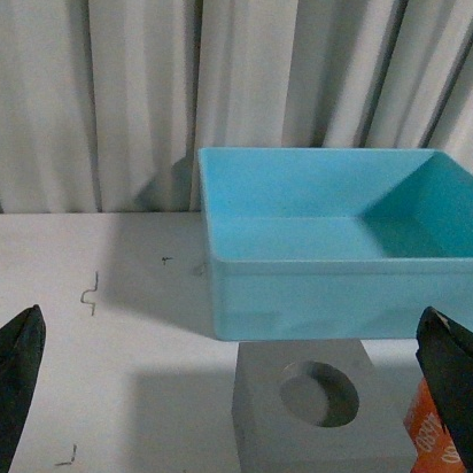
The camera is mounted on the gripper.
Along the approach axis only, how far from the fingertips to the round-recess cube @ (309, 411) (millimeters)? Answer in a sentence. In the gripper's forward direction, the gap from the tips to the round-recess cube @ (309, 411) measures 117 millimetres.
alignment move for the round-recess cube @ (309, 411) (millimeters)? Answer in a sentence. The gripper is lined up with the round-recess cube @ (309, 411) once it moves 76 millimetres right and 191 millimetres down.
